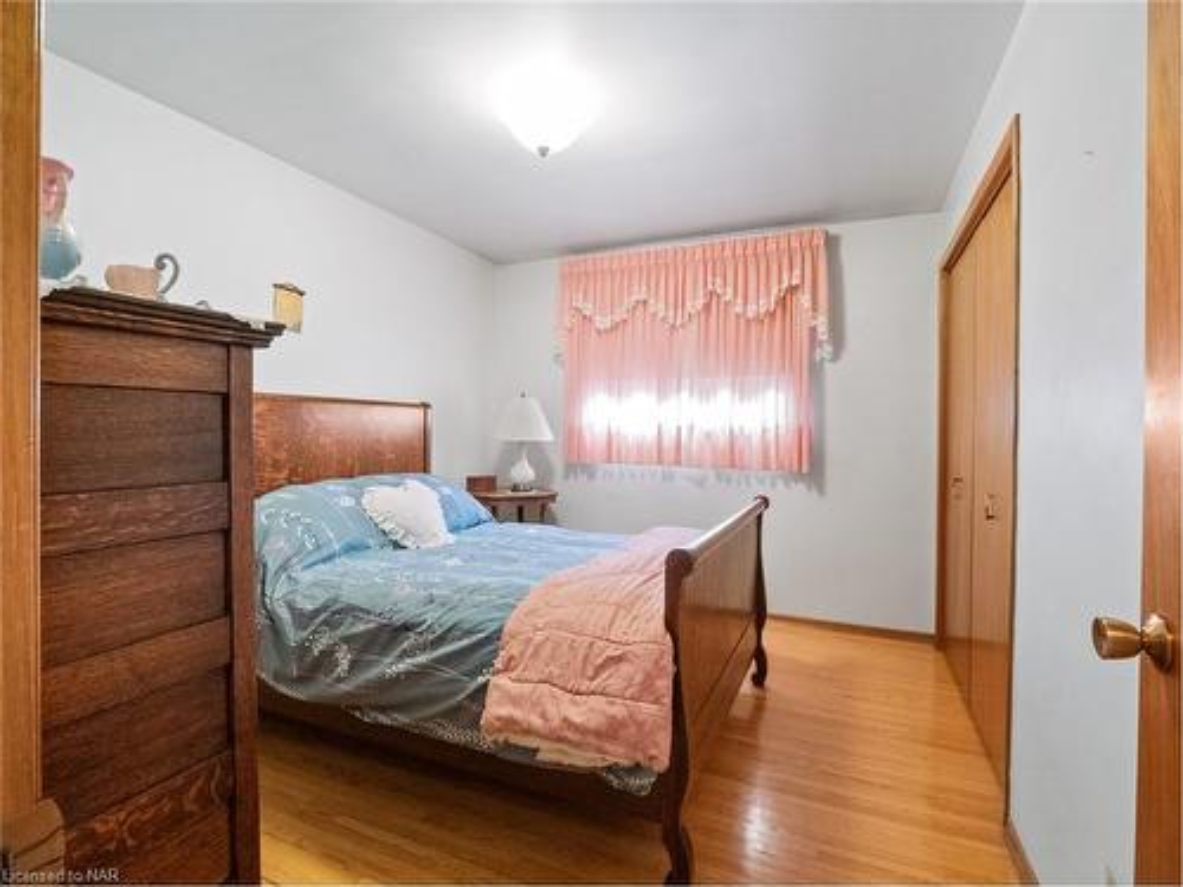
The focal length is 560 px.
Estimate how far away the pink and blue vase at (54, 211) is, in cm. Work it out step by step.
Endpoints: (59, 159), (59, 282)
Physical size ≈ 18.1 cm
Size in the image = 282 - 159 = 123 px
Distance = focal length * physical size / size in the image = 560 * 18.1 / 123 = 82.4 cm
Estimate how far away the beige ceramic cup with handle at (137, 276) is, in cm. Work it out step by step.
Endpoints: (106, 286), (180, 269)
Physical size ≈ 12.6 cm
Size in the image = sqrt((180 - 106)^2 + (286 - 269)^2) = 76 px
Distance = focal length * physical size / size in the image = 560 * 12.6 / 76 = 92.8 cm
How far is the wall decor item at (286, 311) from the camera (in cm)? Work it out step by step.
Endpoints: (288, 282), (288, 331)
Physical size ≈ 16.9 cm
Size in the image = 331 - 282 = 49 px
Distance = focal length * physical size / size in the image = 560 * 16.9 / 49 = 193.1 cm
